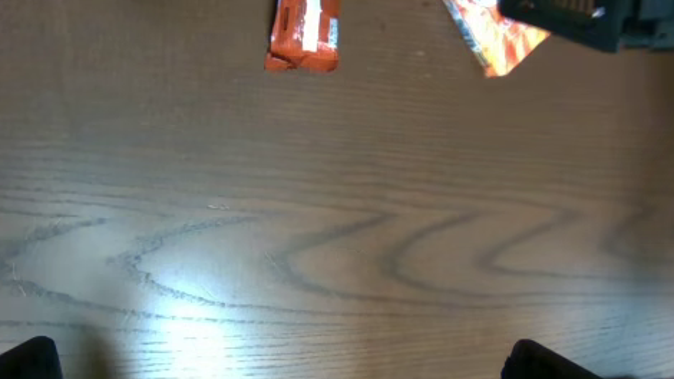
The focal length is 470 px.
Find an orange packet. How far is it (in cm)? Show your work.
Position in the image: (306, 29)
Opposite edges: (278, 4), (338, 8)
Apparent span = sqrt((338 - 278)**2 + (8 - 4)**2) = 60 px
Physical span ~ 4.0 cm
Distance from the camera = focal length * physical span / apparent span = 470 * 4.0 / 60 = 31.3 cm
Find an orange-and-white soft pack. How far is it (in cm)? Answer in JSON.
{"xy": [502, 39], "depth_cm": 34.8}
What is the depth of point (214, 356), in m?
0.377
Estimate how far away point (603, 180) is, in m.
0.430
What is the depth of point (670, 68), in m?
0.419
